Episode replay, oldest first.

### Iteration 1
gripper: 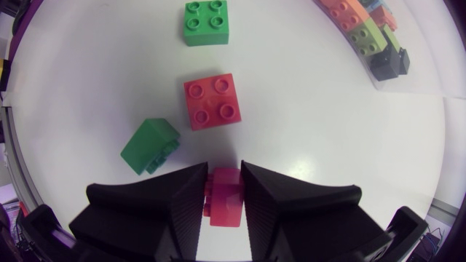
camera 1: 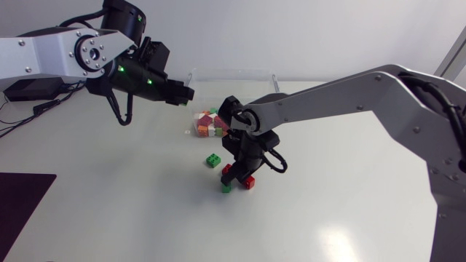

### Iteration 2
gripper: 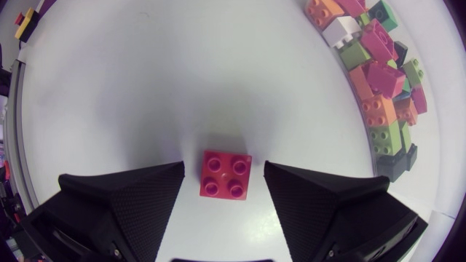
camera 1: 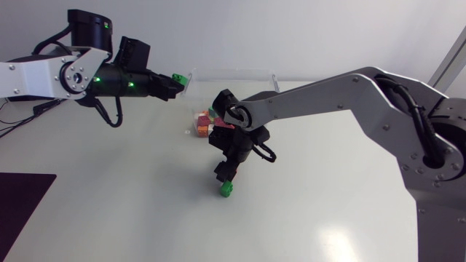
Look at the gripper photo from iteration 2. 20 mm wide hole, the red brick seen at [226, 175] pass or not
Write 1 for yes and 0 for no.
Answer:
0
